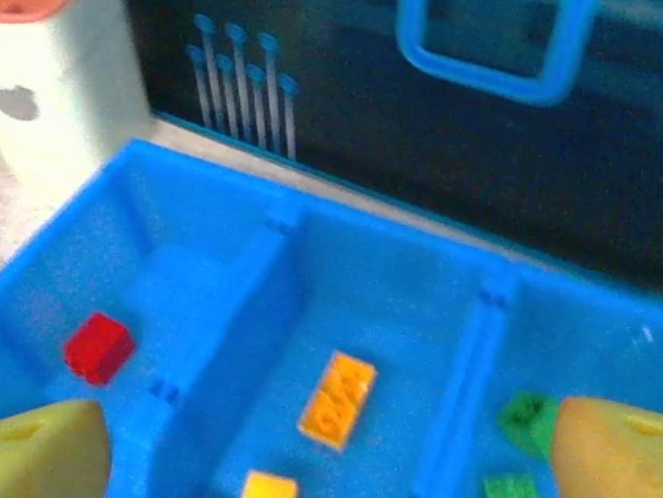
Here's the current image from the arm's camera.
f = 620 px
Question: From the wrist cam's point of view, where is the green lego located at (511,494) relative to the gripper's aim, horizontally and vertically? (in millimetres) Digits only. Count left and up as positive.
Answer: -119, -264

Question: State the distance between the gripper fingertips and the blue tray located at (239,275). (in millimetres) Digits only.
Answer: 311

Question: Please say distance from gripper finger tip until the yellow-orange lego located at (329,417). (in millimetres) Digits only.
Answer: 350

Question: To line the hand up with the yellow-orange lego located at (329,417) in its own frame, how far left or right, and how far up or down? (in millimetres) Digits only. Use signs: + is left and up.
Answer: -4, -248

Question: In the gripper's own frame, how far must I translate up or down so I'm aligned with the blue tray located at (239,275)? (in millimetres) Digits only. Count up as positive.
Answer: -147

